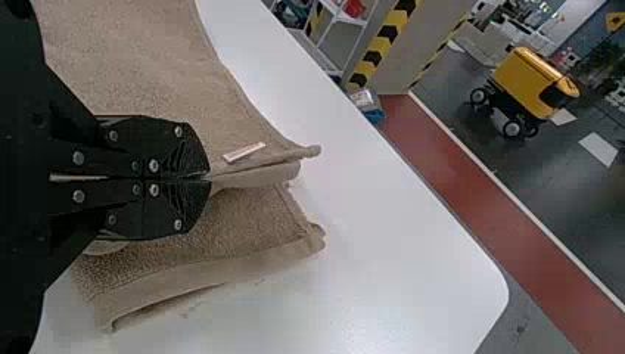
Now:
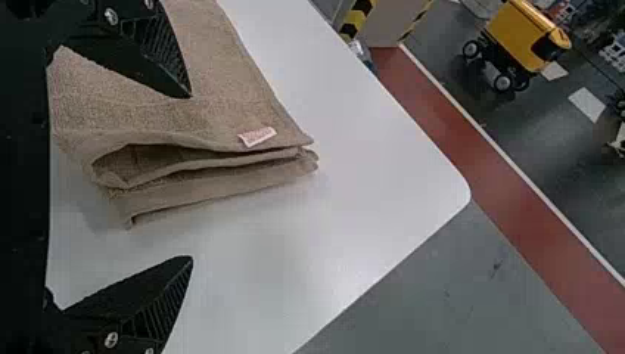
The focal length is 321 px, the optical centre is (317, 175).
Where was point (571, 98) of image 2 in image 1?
[581, 142]
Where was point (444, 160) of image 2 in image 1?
[470, 245]
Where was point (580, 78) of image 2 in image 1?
[588, 123]
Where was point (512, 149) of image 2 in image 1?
[525, 197]
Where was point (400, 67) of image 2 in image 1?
[409, 113]
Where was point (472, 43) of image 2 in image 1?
[479, 90]
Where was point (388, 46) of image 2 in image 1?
[398, 93]
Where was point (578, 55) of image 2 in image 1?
[586, 101]
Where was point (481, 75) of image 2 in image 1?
[490, 122]
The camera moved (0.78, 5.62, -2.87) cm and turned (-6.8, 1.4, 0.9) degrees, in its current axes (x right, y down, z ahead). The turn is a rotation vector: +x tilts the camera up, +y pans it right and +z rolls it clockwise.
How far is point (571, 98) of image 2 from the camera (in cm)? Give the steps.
In image 1: (581, 142)
Lens distortion: small
Without the rotation = (581, 142) rotated by (6.8, -1.4, -0.9) degrees = (572, 100)
Shift in y = 100 - 98 = 2 px, too small to triangulate
Depth: about 485.6 cm
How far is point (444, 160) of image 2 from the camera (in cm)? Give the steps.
In image 1: (470, 245)
Lens distortion: small
Without the rotation = (470, 245) rotated by (6.8, -1.4, -0.9) degrees = (459, 203)
Shift in y = 203 - 160 = 43 px
Pixels from centre = 203 - 175 = 28 px
Depth = (focal length * move down - pixels from centre * move ahead) / shift = (321 * 5.62 - 28 * (-2.87)) / 43 = (1804.02 - (-80.36)) / 43 = 1884.38 / 43 = 43.8 cm
